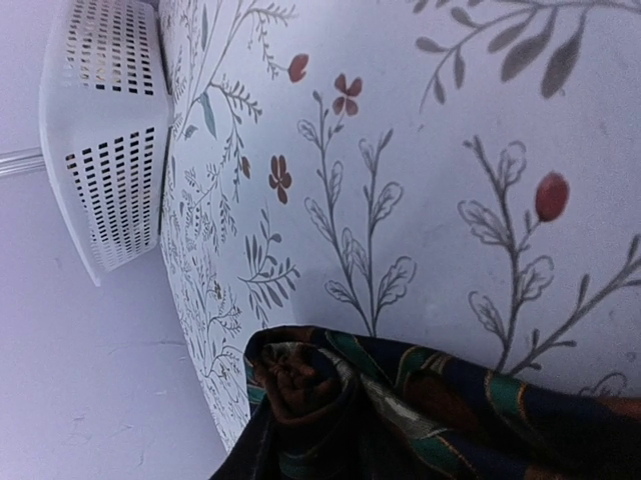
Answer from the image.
Q: How much should the claw move across and up or down to aim at the white basket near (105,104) (cm)?
A: left: 16 cm; up: 9 cm
